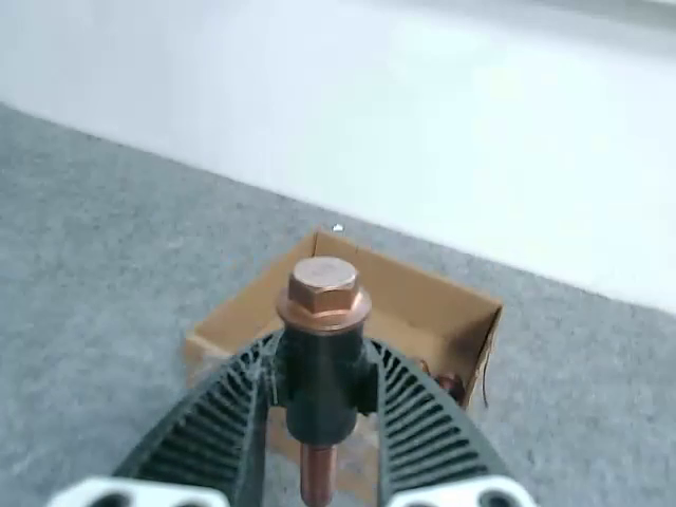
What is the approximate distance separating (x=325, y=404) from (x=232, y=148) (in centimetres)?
46.3

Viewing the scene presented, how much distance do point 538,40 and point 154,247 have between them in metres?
0.361

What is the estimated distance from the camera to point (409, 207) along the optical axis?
0.486 metres

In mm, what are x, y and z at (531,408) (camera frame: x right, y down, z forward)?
(122, 104, 322)

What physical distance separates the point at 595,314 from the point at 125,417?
37.8 centimetres

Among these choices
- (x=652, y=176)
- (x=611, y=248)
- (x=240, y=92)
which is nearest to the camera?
(x=652, y=176)

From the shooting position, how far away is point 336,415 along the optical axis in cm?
11.5

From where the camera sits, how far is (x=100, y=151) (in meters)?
0.557

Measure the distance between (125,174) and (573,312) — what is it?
472mm

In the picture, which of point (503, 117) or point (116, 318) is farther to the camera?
point (503, 117)

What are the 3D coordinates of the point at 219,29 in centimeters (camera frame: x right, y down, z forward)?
(-12.9, -22.1, 47.0)

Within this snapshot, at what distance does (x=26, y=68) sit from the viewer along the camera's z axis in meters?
0.587

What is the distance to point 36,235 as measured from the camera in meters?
0.408

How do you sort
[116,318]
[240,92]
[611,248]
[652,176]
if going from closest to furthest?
[116,318] → [652,176] → [611,248] → [240,92]

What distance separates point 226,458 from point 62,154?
0.566 metres

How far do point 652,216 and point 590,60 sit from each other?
14.1 centimetres

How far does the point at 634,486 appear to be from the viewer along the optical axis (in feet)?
0.927

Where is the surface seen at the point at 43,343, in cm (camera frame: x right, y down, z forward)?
(-20.0, 5.9, 31.2)

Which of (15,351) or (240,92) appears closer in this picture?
(15,351)

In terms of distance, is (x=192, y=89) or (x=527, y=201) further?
(x=192, y=89)

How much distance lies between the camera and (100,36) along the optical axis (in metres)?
0.525

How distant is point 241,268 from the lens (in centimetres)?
40.9

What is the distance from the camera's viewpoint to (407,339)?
35.8 centimetres
